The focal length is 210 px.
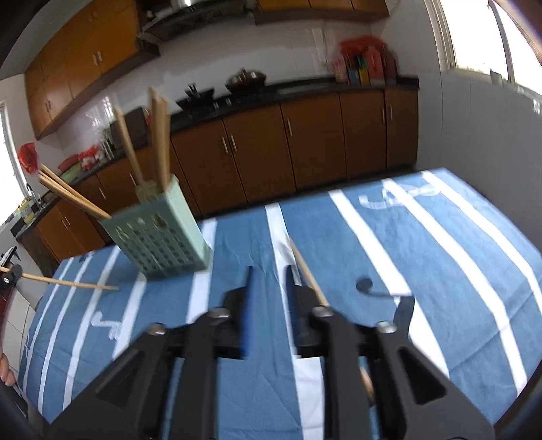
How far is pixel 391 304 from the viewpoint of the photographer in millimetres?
204

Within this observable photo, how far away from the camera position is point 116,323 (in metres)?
0.243

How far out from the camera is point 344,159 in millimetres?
1457

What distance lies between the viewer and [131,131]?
151.6cm

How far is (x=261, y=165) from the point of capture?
1417mm

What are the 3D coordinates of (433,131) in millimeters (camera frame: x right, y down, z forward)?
(1274, -693, 1161)

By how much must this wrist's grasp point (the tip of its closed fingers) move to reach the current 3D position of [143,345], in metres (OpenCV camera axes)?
(-0.044, 0.006, -0.078)

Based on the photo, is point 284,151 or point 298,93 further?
point 284,151

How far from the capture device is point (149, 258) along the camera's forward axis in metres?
0.284

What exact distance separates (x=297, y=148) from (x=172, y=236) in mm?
1264

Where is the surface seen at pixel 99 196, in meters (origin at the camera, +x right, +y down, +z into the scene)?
(-1.456, -0.201, 1.326)

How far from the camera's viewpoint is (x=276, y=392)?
15.5 centimetres

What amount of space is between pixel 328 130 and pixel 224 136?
0.706 meters

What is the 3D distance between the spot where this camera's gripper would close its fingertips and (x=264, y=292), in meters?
0.146

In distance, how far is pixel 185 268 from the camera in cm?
30.6

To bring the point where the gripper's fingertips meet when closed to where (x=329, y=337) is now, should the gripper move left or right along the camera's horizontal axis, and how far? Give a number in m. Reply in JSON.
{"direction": "right", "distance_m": 0.018}

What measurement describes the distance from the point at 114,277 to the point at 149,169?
1.209m

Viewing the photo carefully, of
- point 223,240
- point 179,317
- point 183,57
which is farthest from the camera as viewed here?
point 183,57

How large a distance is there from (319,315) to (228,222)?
353mm

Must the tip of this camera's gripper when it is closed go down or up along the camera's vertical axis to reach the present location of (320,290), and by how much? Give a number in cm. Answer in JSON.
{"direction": "down", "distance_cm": 5.2}

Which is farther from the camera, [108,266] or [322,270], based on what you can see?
[108,266]

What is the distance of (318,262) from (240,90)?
4.788ft

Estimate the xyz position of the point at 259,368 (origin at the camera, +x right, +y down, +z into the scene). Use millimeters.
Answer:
(-12, 157, 180)

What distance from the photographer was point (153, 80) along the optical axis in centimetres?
135.9

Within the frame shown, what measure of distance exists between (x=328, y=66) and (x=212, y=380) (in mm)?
2110

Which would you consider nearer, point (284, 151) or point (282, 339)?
point (282, 339)

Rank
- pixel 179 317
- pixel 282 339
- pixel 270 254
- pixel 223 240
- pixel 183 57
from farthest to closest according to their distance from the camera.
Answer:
pixel 183 57
pixel 223 240
pixel 270 254
pixel 179 317
pixel 282 339
